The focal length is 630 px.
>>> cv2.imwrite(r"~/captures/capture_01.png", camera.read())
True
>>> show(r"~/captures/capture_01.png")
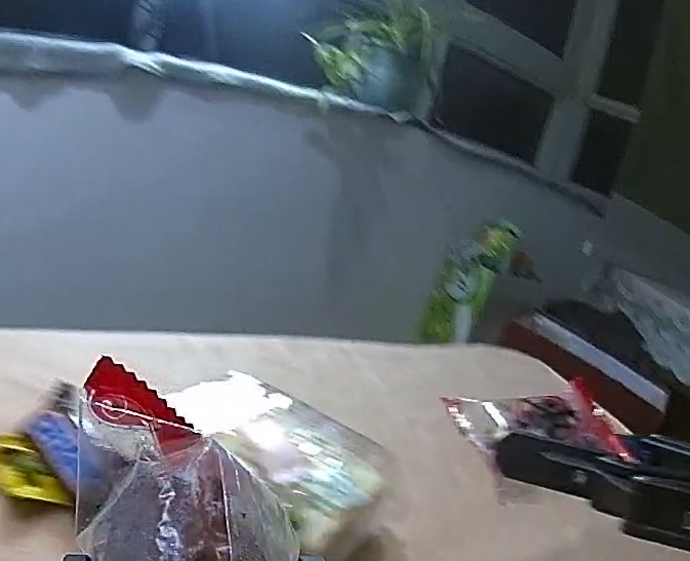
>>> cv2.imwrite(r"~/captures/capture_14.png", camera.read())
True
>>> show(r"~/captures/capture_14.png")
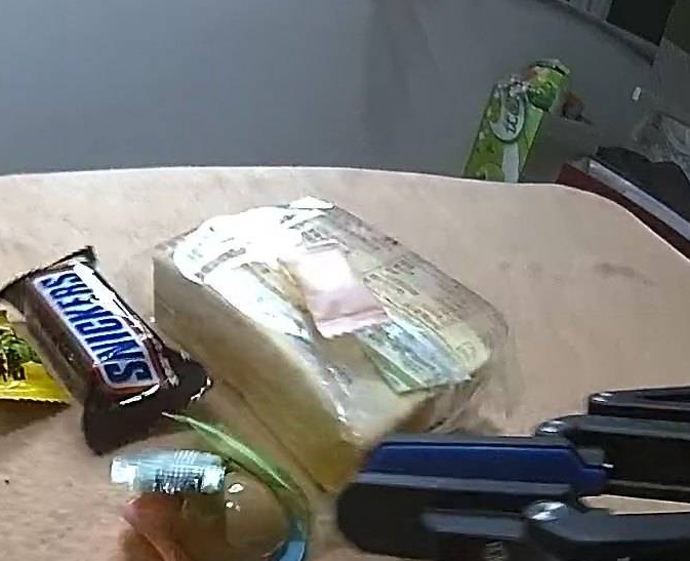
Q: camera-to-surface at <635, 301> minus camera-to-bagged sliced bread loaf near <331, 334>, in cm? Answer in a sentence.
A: It's 21 centimetres farther away.
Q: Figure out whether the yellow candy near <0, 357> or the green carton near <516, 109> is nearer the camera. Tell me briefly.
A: The yellow candy, by the look of it.
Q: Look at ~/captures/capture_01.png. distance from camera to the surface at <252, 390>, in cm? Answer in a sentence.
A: The depth is 32 centimetres.
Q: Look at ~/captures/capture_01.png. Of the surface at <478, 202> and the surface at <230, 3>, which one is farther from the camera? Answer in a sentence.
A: That would be the surface at <478, 202>.
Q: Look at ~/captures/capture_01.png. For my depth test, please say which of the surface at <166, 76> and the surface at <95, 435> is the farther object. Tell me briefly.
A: Probably the surface at <166, 76>.
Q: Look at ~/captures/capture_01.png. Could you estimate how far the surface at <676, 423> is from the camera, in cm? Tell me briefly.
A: 133 centimetres from the camera.
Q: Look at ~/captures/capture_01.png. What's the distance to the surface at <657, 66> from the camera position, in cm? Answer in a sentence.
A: It's 126 centimetres away.
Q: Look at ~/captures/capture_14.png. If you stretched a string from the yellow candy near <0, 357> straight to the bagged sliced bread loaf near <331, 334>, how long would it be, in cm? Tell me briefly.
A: Best guess: 10 centimetres.
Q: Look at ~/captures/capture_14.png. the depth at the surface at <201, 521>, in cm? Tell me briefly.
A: About 14 centimetres.
